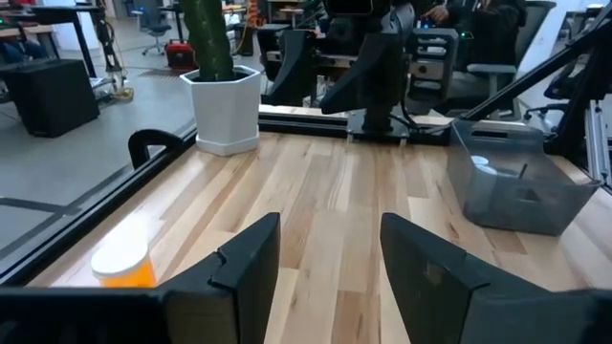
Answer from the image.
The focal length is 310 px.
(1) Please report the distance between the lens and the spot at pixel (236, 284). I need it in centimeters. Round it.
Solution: Approximately 6 centimeters.
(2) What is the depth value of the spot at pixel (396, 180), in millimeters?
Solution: Its depth is about 522 millimeters.
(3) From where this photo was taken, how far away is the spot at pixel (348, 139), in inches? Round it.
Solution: About 26 inches.
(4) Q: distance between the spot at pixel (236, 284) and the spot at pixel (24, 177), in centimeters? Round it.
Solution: Roughly 292 centimeters in a straight line.
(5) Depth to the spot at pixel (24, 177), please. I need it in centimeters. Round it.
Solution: 218 centimeters, roughly.
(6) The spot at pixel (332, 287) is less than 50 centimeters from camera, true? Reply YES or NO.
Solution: YES
